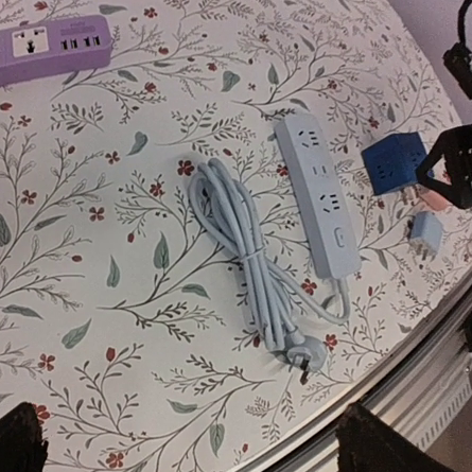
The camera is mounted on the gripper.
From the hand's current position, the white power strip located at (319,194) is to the right.
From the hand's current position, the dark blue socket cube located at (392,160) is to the right.
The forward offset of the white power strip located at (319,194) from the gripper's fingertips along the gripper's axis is 266 mm.
